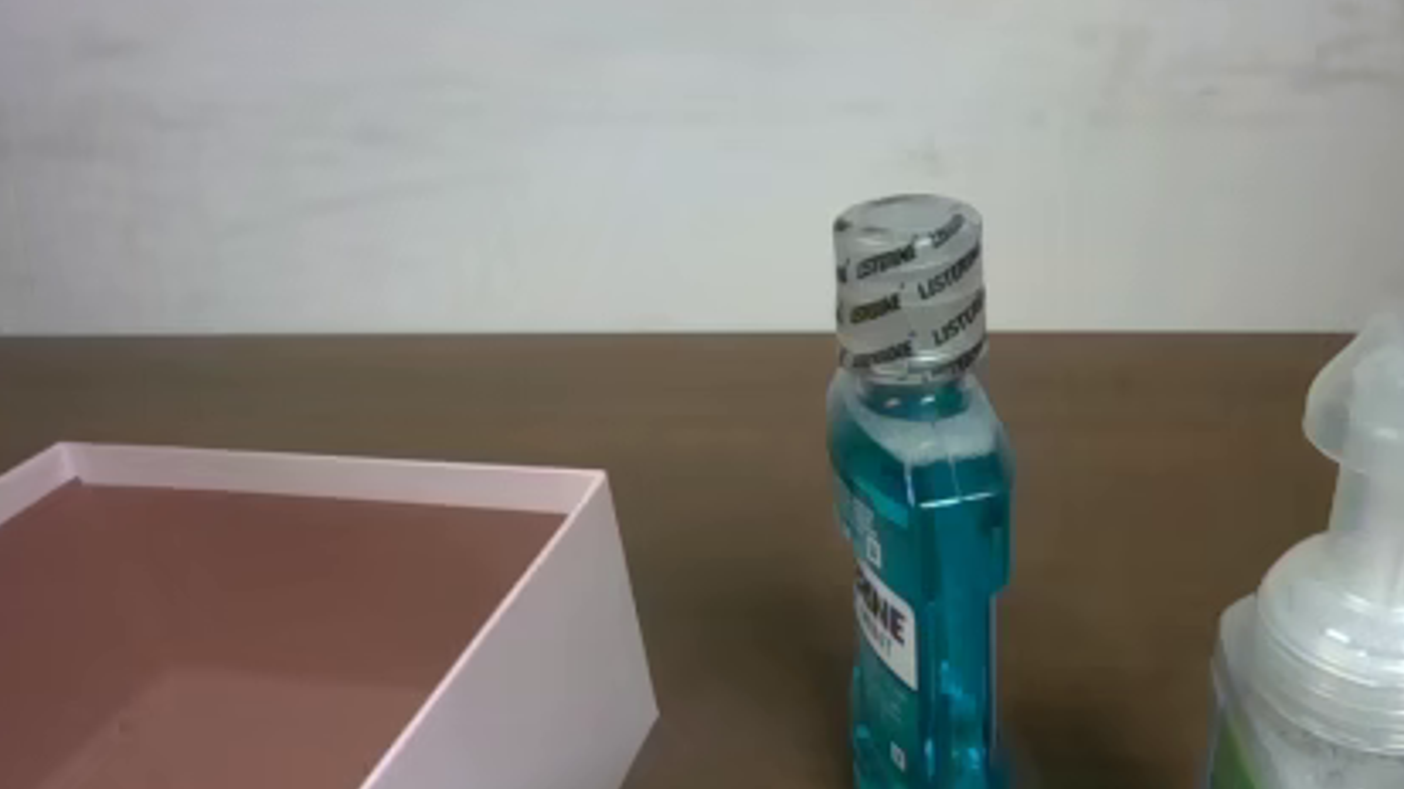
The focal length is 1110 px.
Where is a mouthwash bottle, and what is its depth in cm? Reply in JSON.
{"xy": [916, 426], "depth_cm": 23.1}
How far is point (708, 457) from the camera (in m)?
0.519
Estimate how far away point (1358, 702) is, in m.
0.178
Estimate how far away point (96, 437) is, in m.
0.580
